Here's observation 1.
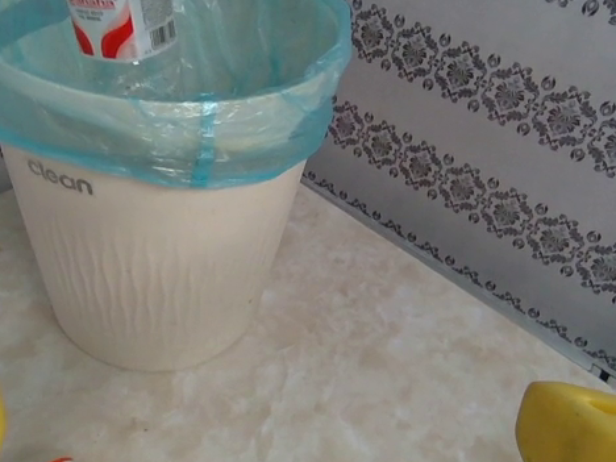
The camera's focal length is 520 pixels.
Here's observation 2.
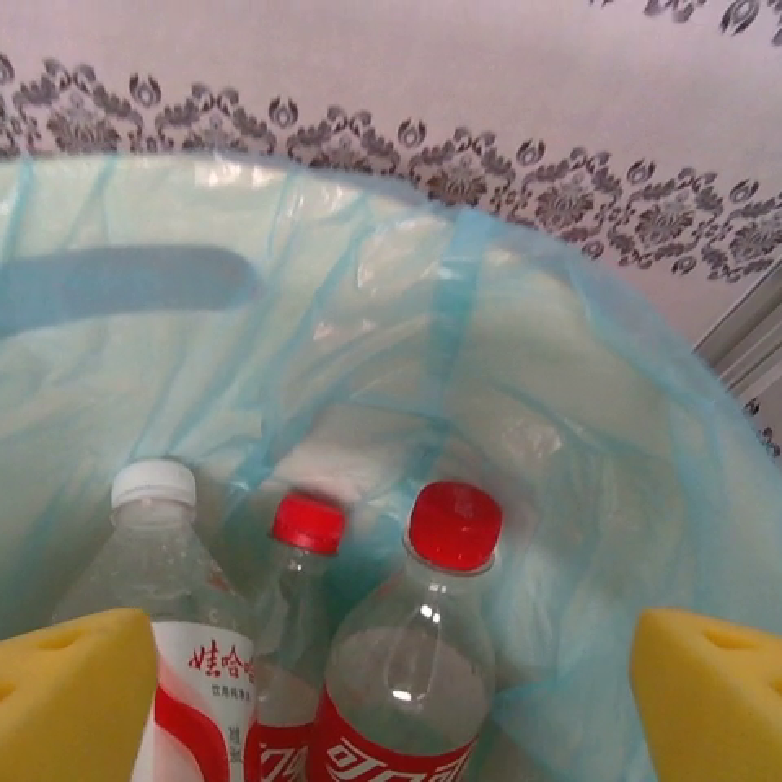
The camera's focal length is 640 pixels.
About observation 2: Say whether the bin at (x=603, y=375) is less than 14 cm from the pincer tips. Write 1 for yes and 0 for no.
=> 1
